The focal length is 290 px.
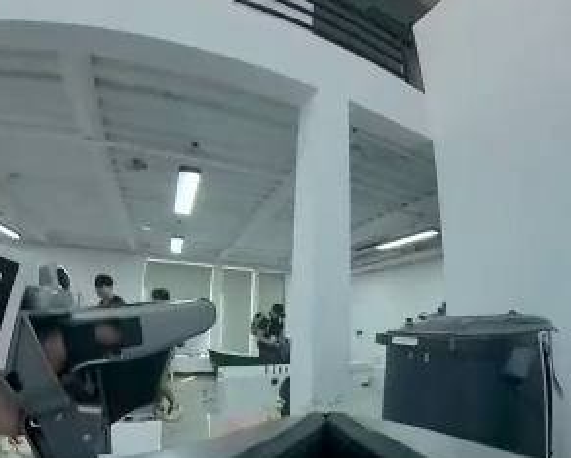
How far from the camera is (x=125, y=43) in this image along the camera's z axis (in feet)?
4.619

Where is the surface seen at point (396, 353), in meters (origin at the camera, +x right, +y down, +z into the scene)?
(0.417, 0.472, 1.001)

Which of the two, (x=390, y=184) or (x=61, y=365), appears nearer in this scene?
(x=61, y=365)

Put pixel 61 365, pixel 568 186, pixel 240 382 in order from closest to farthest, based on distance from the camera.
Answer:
pixel 61 365
pixel 568 186
pixel 240 382

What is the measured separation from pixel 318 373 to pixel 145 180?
3294 millimetres

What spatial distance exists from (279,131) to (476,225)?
5.943ft

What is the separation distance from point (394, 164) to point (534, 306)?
84.10 inches

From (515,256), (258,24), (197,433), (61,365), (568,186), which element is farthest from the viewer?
(197,433)

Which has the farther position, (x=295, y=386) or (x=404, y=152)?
(x=404, y=152)

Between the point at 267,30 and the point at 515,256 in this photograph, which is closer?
the point at 515,256

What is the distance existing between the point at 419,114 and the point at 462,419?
212.3cm

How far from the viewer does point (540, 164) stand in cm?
126.6

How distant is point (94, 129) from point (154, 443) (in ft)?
7.927

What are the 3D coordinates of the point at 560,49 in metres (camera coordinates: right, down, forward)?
(1.537, -1.123, 1.172)

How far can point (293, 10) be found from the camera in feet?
7.230

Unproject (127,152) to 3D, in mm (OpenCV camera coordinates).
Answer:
(-1642, -807, 2947)

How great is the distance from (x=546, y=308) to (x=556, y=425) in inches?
25.89

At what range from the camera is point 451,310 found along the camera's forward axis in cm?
165.9

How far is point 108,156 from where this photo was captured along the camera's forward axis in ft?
9.525

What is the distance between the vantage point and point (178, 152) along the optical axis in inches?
112.41

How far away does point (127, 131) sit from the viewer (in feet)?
8.592

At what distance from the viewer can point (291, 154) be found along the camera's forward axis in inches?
118.42

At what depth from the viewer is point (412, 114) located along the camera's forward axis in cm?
205.6
